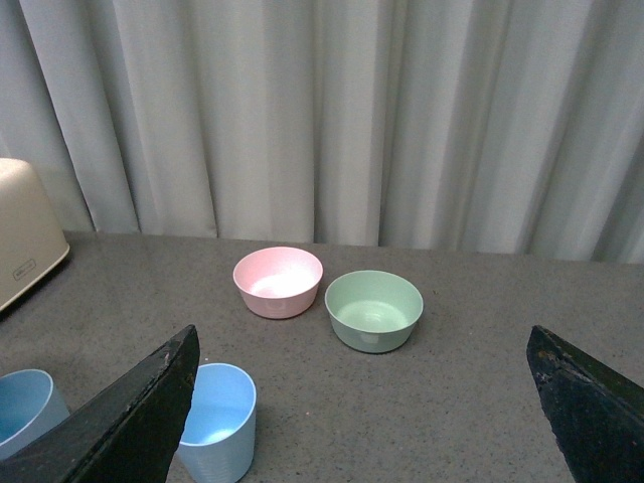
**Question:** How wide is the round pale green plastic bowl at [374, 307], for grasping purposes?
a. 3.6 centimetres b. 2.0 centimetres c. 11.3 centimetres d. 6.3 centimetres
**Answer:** c.

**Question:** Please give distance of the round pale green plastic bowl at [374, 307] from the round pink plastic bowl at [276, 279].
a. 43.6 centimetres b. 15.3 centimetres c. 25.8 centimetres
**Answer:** b.

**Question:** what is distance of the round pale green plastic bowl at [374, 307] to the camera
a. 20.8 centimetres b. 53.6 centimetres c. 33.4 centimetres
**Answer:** b.

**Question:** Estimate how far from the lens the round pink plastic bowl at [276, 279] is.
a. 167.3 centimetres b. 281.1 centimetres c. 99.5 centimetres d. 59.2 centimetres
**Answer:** d.

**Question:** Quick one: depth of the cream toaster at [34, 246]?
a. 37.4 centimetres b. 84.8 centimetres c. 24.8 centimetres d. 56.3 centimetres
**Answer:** d.

